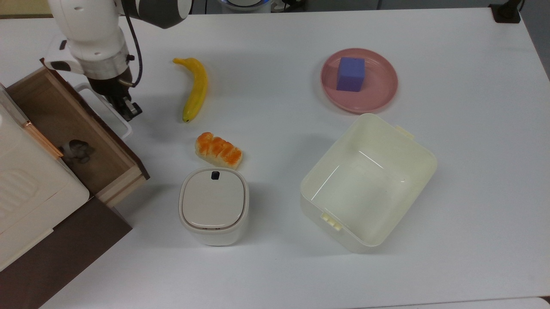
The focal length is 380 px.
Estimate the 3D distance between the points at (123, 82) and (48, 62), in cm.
11.6
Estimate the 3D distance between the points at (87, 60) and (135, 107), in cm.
15.4
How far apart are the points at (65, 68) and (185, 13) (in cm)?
22.0
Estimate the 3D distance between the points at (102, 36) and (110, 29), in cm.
1.6
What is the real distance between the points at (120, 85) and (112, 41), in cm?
10.2
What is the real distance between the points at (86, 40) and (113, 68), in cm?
7.3
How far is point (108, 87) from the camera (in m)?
0.669
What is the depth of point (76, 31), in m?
0.544
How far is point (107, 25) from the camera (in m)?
0.561
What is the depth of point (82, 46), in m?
0.574
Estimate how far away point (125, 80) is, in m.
0.682
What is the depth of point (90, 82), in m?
0.672
